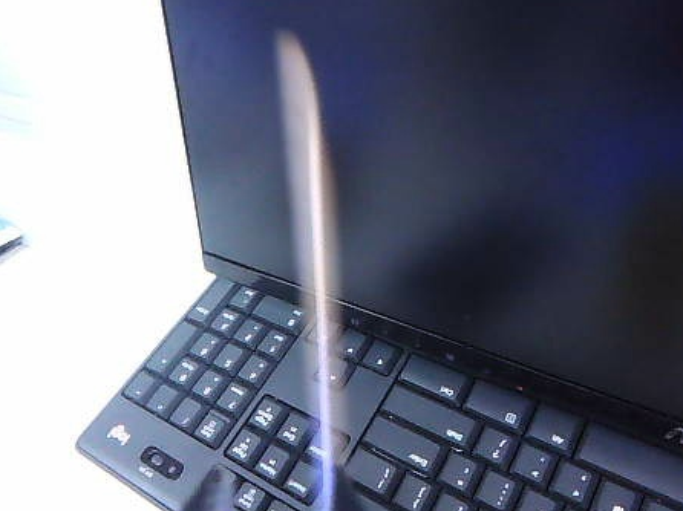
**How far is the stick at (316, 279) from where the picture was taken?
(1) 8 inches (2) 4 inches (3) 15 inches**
(3)

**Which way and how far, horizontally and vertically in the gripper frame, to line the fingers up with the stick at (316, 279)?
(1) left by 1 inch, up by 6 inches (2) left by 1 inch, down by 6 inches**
(2)

